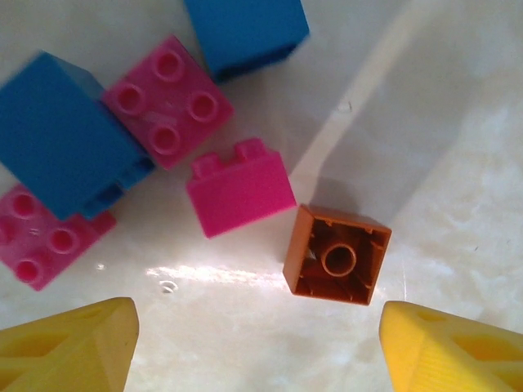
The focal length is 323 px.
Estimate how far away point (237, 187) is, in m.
0.101
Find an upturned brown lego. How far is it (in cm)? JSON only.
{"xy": [338, 255], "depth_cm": 13.0}
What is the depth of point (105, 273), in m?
0.134
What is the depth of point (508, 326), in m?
0.162
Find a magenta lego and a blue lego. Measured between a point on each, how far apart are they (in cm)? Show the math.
Magenta lego: at (240, 186), depth: about 10.1 cm
Blue lego: at (65, 147), depth: about 9.2 cm
Difference in the image plane: about 5.2 cm
Depth difference = 10.1 - 9.2 = 0.9 cm
Total distance = sqrt(difference in the image plane^2 + depth difference^2) = sqrt(5.2^2 + 0.9^2) = 5.3 cm
